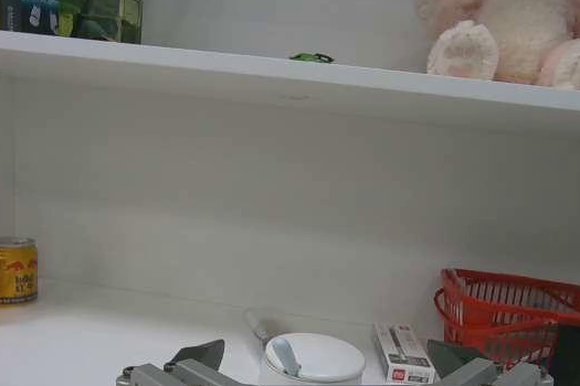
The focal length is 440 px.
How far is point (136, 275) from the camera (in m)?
0.734
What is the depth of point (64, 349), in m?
0.516
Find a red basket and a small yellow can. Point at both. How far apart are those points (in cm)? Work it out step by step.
Red basket: pixel (507, 317), depth ≈ 50.5 cm
Small yellow can: pixel (13, 253), depth ≈ 59.5 cm
Offset in the image plane ≈ 64.2 cm
Depth offset = 59.5 - 50.5 = 9.0 cm
Straight-line distance = √(offset in the image plane² + depth offset²) = √(64.2² + 9.0²) = 64.8 cm
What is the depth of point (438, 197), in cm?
66.0
